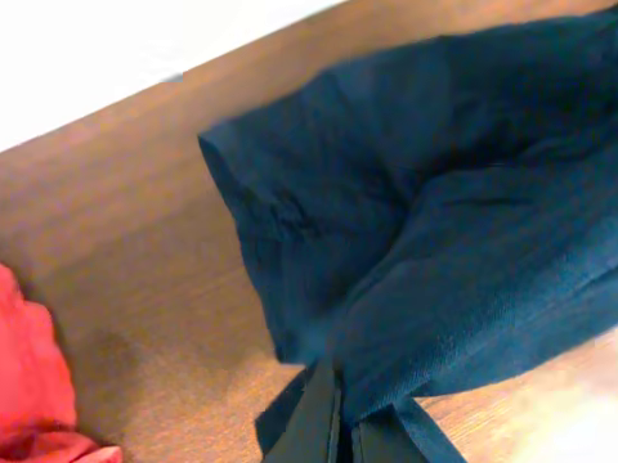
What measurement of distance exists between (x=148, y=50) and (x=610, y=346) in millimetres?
503

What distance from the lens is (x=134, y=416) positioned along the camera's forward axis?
0.35 metres

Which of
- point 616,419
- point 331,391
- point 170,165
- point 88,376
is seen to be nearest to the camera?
point 331,391

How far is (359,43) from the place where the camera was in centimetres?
44.5

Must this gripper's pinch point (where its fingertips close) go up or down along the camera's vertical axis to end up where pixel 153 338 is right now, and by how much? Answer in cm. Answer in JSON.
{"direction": "down", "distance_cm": 5.9}

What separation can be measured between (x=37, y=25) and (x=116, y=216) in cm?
16.8

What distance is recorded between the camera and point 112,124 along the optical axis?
0.45 meters

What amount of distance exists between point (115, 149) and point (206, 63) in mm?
131

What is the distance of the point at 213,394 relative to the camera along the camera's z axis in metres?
0.35

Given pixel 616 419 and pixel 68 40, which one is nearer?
pixel 616 419

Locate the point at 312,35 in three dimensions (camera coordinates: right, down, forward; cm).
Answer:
(0.4, -21.3, 45.5)

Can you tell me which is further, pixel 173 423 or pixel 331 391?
pixel 173 423

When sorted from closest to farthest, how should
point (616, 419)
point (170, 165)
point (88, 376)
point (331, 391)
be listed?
point (331, 391) < point (616, 419) < point (88, 376) < point (170, 165)

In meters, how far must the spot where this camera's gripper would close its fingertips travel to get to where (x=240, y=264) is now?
0.30

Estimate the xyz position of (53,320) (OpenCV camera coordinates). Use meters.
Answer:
(-0.223, 0.079, 0.388)

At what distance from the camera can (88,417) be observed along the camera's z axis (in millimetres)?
359

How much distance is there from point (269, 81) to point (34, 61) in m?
0.21

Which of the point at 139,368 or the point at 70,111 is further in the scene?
the point at 70,111

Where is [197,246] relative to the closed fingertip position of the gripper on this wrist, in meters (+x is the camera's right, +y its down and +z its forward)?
(-0.109, -0.020, 0.300)

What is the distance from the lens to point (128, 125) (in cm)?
44.4

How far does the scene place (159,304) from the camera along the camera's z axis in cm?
38.2

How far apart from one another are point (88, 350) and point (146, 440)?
0.09 metres

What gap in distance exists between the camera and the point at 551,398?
1.055 ft

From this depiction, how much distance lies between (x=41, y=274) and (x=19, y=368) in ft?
0.28

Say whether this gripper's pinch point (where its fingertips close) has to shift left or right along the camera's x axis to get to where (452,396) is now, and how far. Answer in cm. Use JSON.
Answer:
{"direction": "right", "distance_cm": 10.9}

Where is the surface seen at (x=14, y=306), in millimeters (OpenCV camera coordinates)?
(-249, 64, 378)

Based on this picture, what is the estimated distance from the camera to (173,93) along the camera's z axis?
450 millimetres
